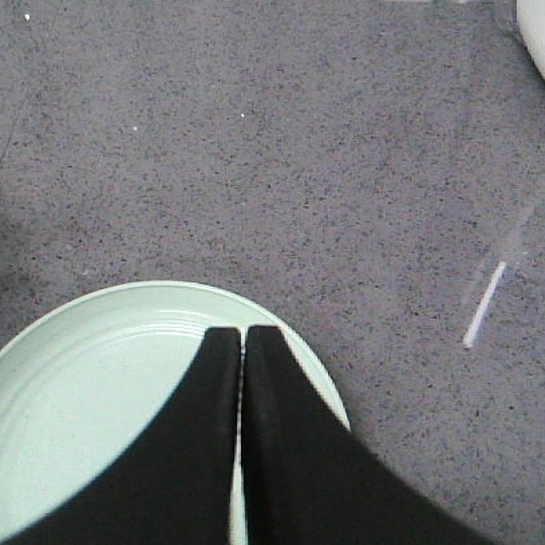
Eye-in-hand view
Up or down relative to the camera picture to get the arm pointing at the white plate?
Needs to go down.
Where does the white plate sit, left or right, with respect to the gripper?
Should be left.
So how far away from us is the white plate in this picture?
35.7 centimetres from the camera.
